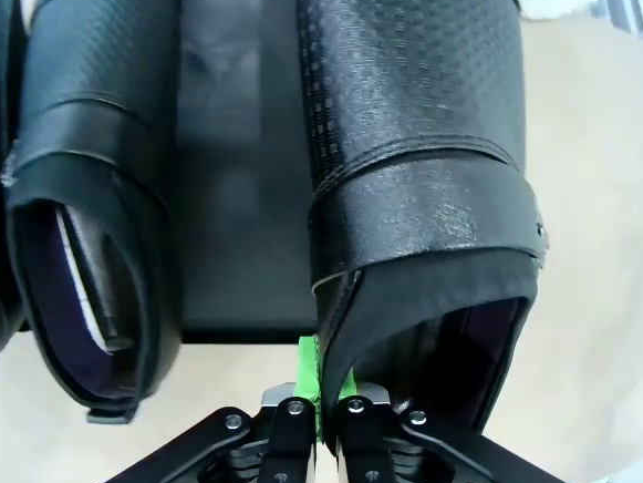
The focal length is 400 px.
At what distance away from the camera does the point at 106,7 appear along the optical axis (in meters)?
0.135

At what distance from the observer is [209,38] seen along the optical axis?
0.621 ft

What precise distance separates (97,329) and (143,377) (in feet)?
0.215

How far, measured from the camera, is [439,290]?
0.296 ft

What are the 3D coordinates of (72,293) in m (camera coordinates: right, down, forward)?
(-0.135, 0.027, 0.187)

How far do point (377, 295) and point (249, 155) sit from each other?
0.145 m

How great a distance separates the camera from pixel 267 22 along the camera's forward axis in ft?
0.624

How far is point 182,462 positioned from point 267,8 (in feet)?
0.676

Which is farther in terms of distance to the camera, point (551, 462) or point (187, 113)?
point (551, 462)

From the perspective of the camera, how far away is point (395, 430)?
9.7 centimetres

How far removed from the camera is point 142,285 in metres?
0.144

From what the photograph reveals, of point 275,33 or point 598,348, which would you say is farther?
point 598,348

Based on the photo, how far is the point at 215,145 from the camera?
21.1 centimetres

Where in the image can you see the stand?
[235, 205]

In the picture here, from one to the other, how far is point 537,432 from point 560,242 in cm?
21.1

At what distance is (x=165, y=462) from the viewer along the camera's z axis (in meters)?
0.082

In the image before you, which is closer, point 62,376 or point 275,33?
point 62,376

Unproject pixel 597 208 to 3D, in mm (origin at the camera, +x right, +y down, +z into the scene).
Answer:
(287, -36, 347)
